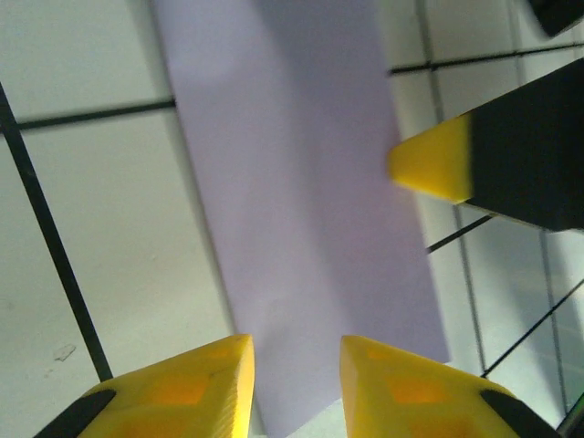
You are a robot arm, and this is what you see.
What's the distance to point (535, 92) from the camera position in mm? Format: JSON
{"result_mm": 126}

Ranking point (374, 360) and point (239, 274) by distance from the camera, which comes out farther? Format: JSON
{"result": "point (239, 274)"}

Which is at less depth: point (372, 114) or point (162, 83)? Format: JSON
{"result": "point (162, 83)"}

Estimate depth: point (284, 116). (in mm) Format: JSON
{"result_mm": 154}

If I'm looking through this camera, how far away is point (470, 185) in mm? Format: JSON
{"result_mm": 138}

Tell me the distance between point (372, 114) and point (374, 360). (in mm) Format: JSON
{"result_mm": 137}

